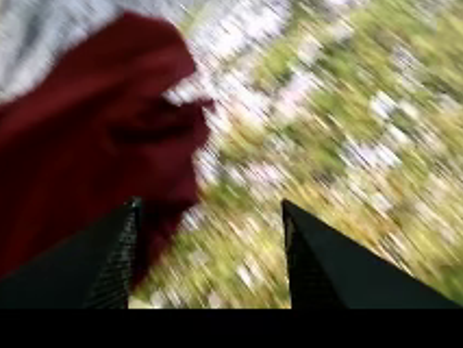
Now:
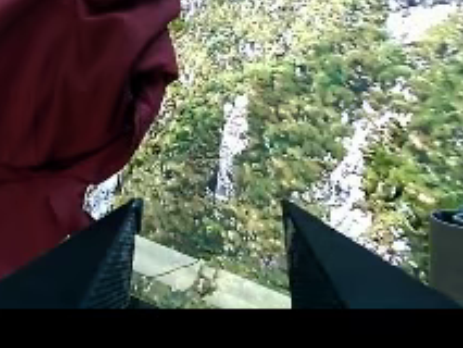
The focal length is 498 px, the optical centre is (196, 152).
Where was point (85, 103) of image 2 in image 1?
hidden
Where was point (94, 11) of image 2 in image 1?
[118, 144]
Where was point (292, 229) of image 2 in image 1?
on the gripper
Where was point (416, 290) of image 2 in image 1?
on the gripper
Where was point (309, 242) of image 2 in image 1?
on the gripper
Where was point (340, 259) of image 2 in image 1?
on the gripper
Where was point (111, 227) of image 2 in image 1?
on the gripper
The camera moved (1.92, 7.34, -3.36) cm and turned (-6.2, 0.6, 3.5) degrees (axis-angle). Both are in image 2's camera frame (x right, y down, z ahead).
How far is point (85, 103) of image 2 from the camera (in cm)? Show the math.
Match in image 1: hidden, so can't triangulate
Estimated depth ≈ 43.7 cm
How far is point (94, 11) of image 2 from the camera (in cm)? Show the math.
Match in image 1: (118, 144)
Lens distortion: small
With the camera's turn undone = (118, 144) rotated by (6.2, -0.6, -3.5) degrees = (110, 95)
Parallax in y = 95 - 11 = 84 px
Pixels from centre = 95 - 152 = -57 px
Depth = (focal length * move down - pixels from centre * move ahead) / parallax = (498 * 7.34 - (-57) * (-3.36)) / 84 = (3655.32 - 191.52) / 84 = 3463.8 / 84 = 41.2 cm
